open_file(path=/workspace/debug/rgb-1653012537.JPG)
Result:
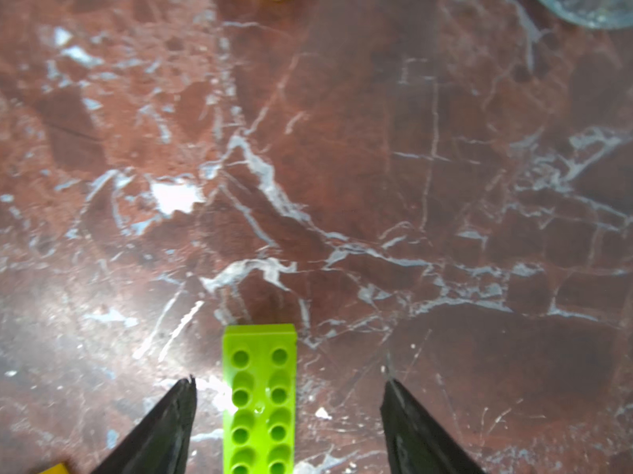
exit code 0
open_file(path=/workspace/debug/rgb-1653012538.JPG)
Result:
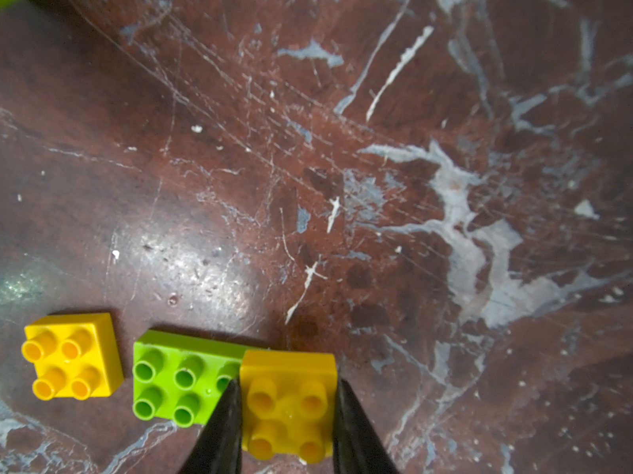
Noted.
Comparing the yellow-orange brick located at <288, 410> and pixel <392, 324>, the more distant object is pixel <392, 324>.
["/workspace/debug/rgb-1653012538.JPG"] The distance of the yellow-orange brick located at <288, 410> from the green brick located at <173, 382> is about 0.050 m.
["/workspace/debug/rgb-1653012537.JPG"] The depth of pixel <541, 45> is 0.141 m.
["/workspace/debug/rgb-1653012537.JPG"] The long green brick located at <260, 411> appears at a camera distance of 0.114 m.
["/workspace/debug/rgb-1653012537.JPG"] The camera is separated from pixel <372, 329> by 0.136 m.
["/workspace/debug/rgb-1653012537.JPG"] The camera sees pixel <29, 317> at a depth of 0.099 m.
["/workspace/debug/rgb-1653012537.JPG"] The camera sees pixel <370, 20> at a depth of 0.122 m.
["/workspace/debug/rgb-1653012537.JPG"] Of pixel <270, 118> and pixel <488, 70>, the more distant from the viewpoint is pixel <488, 70>.
